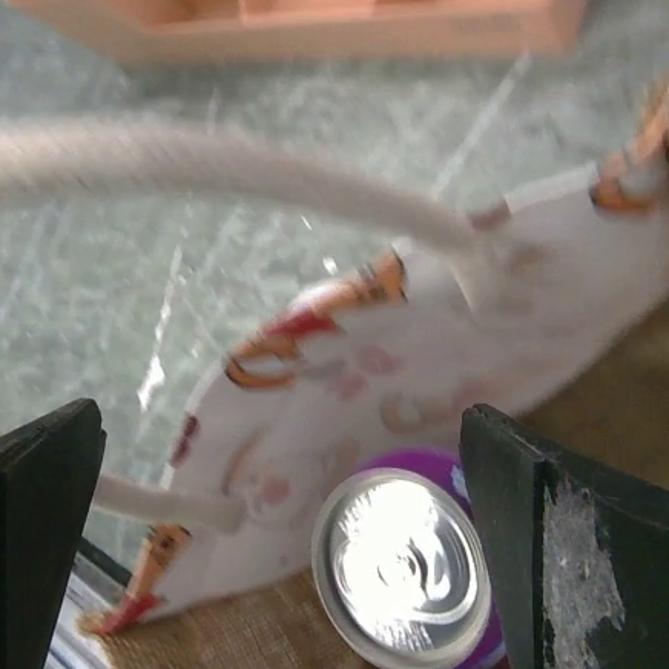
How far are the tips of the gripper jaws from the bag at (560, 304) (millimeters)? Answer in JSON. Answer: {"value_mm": 81}
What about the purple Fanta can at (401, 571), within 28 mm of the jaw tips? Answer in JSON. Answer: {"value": false}
